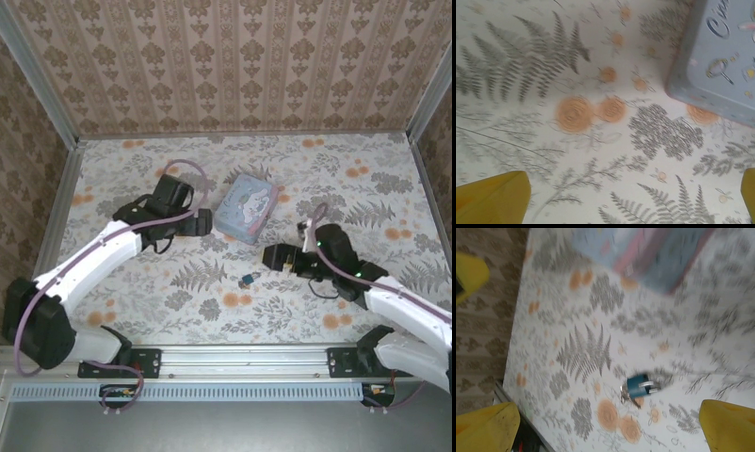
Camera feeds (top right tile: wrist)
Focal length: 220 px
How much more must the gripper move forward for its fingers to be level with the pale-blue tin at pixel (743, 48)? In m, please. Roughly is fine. 0.12 meters
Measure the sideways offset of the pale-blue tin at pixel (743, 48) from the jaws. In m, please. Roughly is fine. right by 0.09 meters
